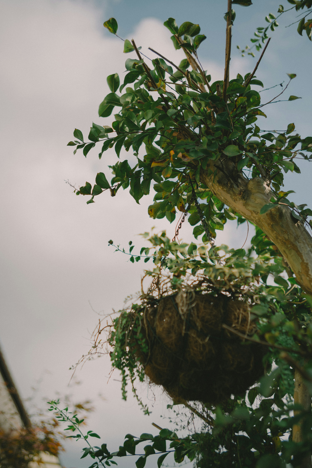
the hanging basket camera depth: 86.5 cm
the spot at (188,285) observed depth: 92.8 cm
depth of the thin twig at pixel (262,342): 65.3 cm
